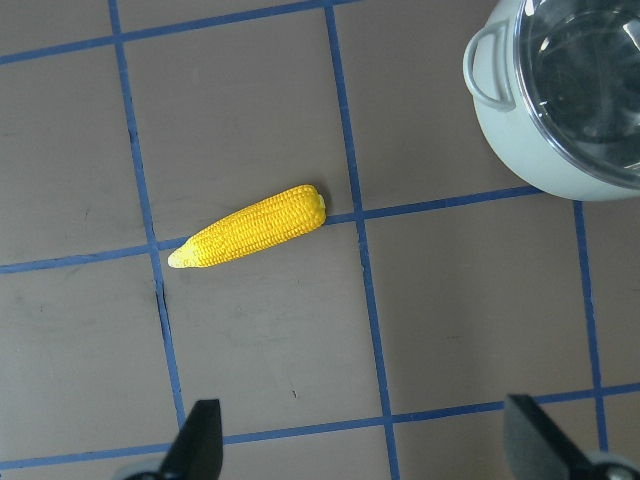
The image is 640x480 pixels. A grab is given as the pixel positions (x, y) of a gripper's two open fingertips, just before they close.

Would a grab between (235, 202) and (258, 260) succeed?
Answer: Yes

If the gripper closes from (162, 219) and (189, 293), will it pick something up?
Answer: No

